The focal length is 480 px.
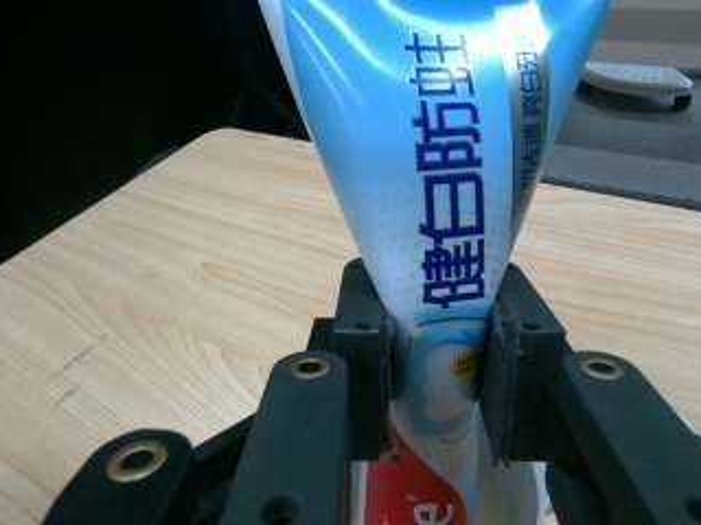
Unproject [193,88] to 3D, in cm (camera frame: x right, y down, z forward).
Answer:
(-50.9, -57.2, 159.9)

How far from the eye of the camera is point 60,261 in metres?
0.39

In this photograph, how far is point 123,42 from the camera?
1357mm

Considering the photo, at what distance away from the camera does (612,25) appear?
3.877 ft

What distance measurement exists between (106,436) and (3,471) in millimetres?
51

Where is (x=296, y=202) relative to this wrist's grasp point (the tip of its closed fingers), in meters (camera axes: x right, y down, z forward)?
(-0.062, -0.057, 0.294)

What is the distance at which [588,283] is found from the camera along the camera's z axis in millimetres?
287

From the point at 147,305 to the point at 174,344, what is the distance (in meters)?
0.05

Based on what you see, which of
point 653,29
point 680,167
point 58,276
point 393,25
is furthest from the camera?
point 680,167

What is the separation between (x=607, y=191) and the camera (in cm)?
134.2

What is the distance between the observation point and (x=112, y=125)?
1427mm

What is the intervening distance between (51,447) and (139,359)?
2.39 inches

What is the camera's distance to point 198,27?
1523 mm

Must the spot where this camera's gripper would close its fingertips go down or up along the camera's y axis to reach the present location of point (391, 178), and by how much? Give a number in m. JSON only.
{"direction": "up", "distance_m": 0.019}

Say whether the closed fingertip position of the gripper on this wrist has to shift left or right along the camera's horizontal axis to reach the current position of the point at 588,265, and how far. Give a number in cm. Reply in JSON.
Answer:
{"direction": "right", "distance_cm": 13.7}

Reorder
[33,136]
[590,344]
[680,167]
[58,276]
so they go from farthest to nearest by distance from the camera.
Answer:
[680,167]
[33,136]
[58,276]
[590,344]

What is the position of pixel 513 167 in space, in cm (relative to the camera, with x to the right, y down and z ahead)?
(2.5, -1.5, 7.2)

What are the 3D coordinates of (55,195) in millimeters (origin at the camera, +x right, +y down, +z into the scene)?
(-804, -183, 1364)

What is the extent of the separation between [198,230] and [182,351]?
0.418ft

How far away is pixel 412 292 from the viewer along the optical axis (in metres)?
0.08

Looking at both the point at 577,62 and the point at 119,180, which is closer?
the point at 577,62

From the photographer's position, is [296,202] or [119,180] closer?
[296,202]

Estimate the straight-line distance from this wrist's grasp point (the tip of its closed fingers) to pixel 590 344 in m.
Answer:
0.19

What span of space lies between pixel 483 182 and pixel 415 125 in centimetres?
1.4

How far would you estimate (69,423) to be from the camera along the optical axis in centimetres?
27.2

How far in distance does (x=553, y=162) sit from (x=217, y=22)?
110.7cm

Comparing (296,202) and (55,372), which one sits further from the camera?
(296,202)
